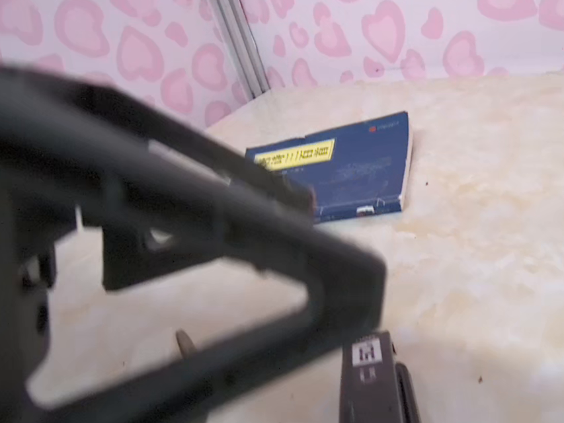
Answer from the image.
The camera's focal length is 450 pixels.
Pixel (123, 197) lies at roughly 7 centimetres from the camera.
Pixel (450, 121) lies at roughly 45 centimetres from the camera.
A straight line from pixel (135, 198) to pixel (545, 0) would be 56 centimetres long.
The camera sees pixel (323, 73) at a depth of 76 centimetres.
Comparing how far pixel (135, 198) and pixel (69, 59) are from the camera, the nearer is pixel (135, 198).
